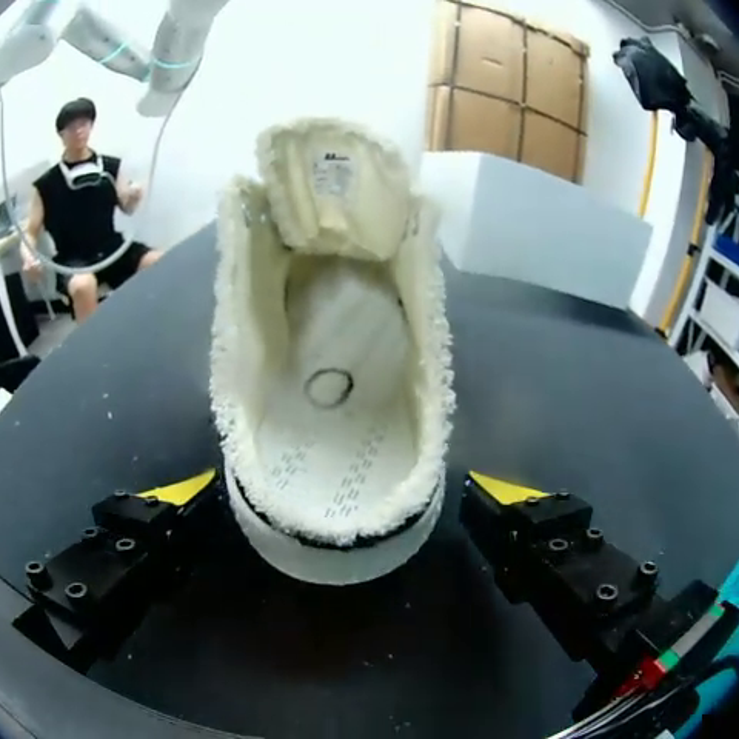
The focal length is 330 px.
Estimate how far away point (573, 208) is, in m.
0.281
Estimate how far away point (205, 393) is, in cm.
15.9
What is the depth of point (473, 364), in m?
0.200
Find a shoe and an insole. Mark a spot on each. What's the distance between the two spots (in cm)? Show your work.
Shoe: at (302, 470), depth ~ 11.4 cm
Insole: at (336, 445), depth ~ 12.5 cm
Offset across the image ~ 1.4 cm
Depth offset = 12.5 - 11.4 = 1.1 cm
Total distance = sqrt(offset across the image**2 + depth offset**2) = sqrt(1.4**2 + 1.1**2) = 1.8 cm
